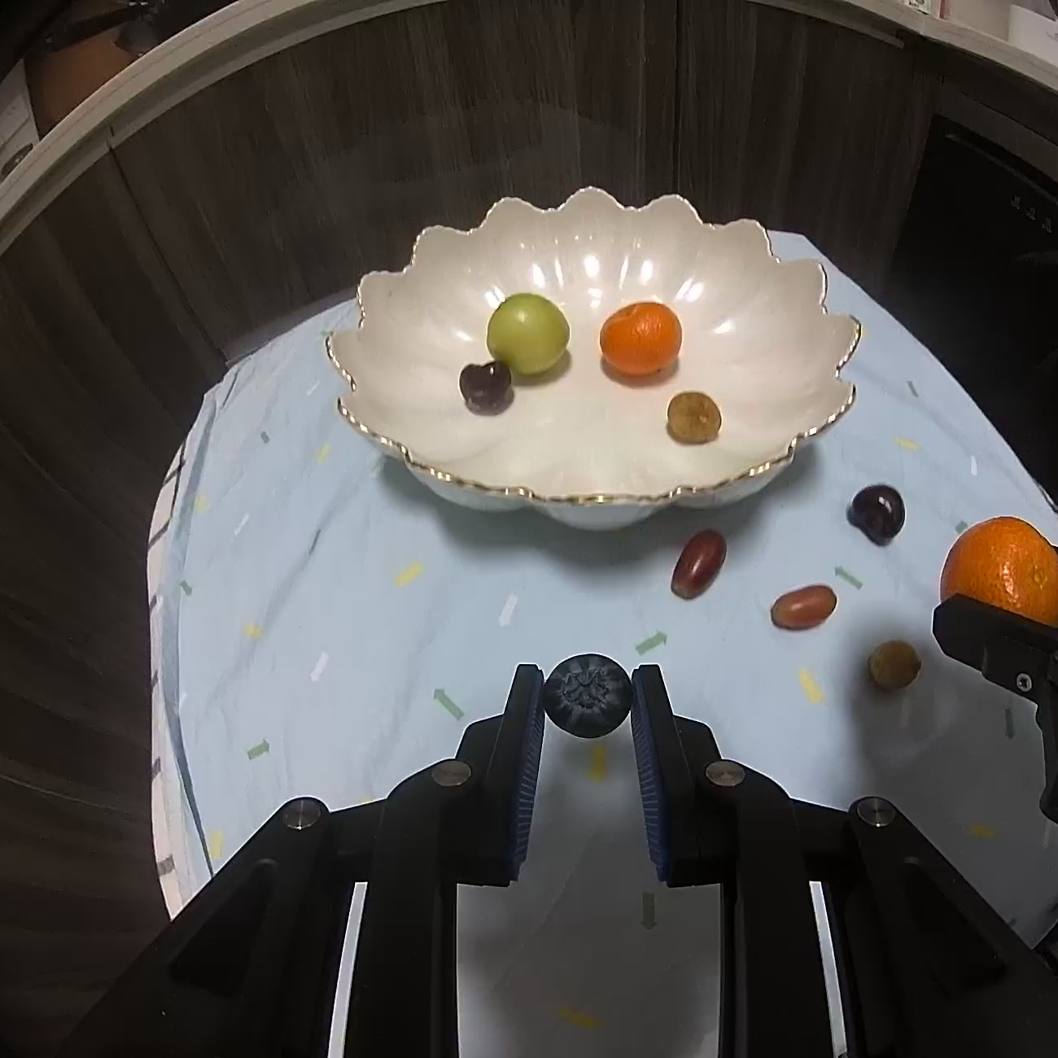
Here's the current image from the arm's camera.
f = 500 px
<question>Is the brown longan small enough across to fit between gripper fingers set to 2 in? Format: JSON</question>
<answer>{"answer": true}</answer>
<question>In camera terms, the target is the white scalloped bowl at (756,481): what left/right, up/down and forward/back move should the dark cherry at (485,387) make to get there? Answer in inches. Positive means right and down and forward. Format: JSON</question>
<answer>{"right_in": 4.7, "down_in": 2.5, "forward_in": -3.2}</answer>
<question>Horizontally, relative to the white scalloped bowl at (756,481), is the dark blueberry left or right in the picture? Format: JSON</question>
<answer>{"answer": "left"}</answer>
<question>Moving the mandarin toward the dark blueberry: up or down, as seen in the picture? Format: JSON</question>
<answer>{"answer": "down"}</answer>
